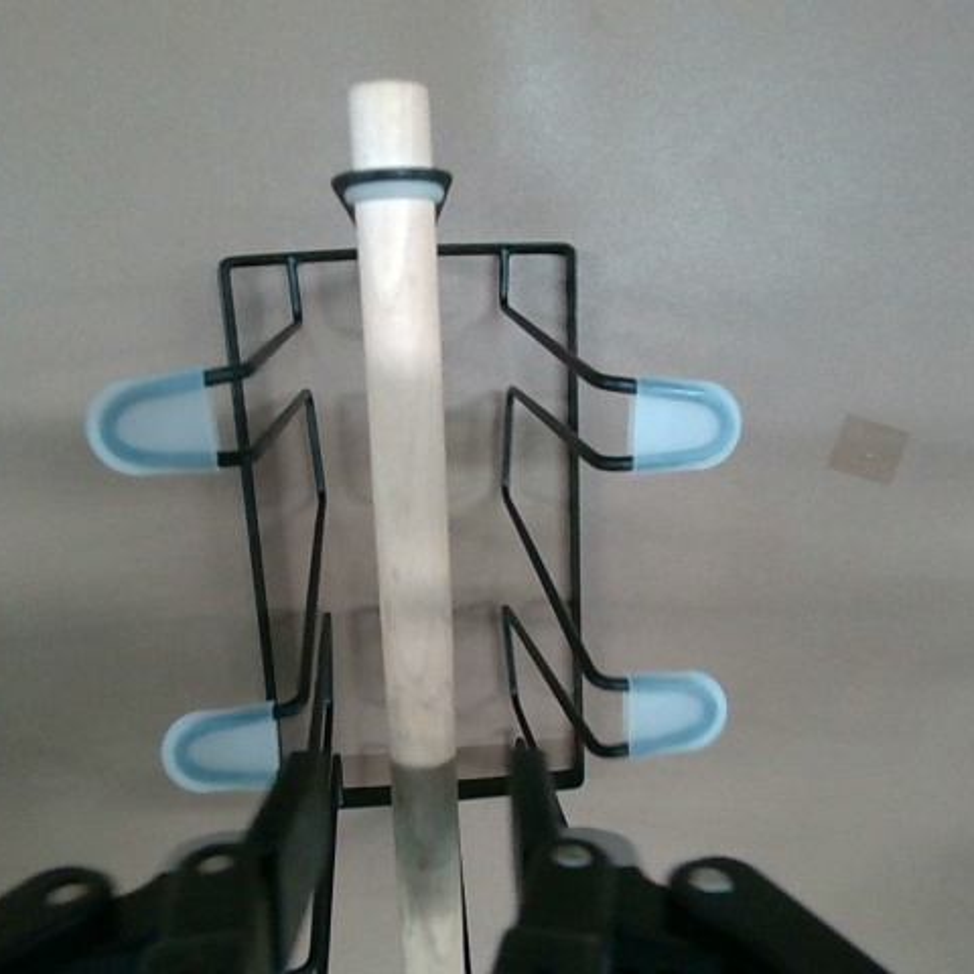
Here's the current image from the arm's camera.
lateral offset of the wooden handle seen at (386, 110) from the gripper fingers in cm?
left 0.4 centimetres
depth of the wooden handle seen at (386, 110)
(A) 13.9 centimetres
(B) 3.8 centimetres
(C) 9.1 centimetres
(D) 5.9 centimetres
(A)
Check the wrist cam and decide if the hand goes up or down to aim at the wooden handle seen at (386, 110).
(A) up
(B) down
(A)
